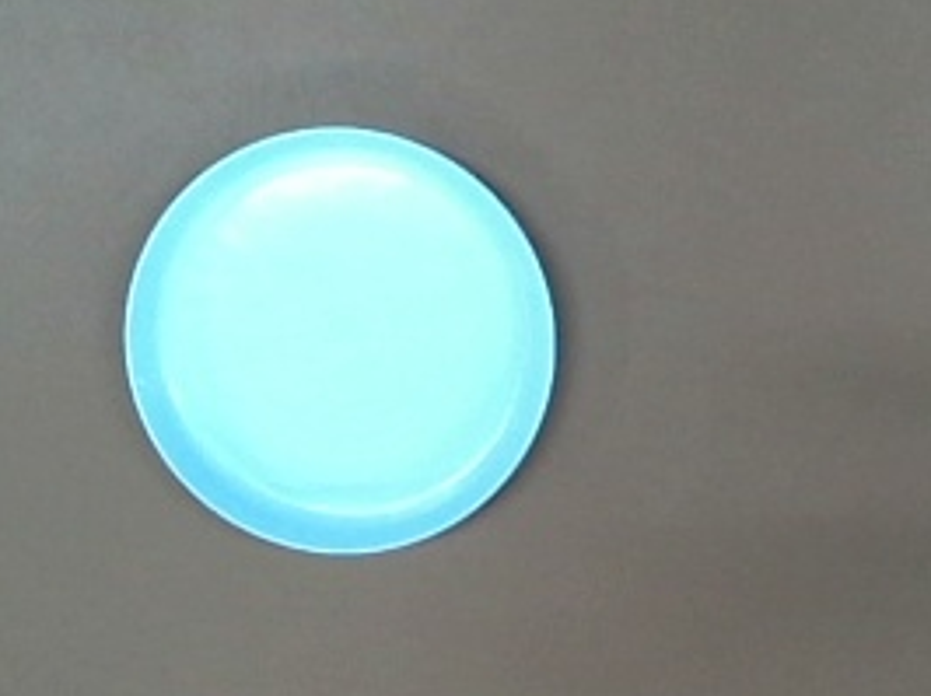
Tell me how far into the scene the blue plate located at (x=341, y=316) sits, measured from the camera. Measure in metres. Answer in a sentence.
From the viewpoint of this photo, the blue plate located at (x=341, y=316) is 0.599 metres away.
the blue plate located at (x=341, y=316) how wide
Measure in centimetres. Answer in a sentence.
To fit around the blue plate located at (x=341, y=316), the fingers should spread 18.6 centimetres.
